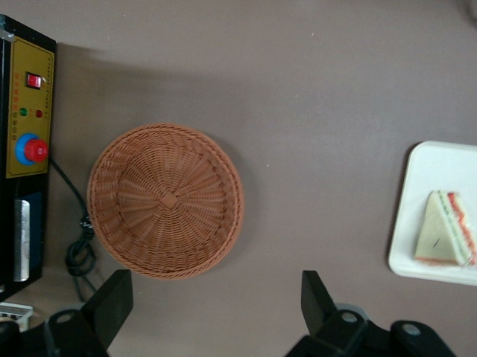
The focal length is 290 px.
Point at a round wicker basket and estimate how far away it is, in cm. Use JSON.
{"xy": [166, 193], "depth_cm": 56.8}
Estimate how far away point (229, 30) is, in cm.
53.6
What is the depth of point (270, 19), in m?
0.530
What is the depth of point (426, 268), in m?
0.572
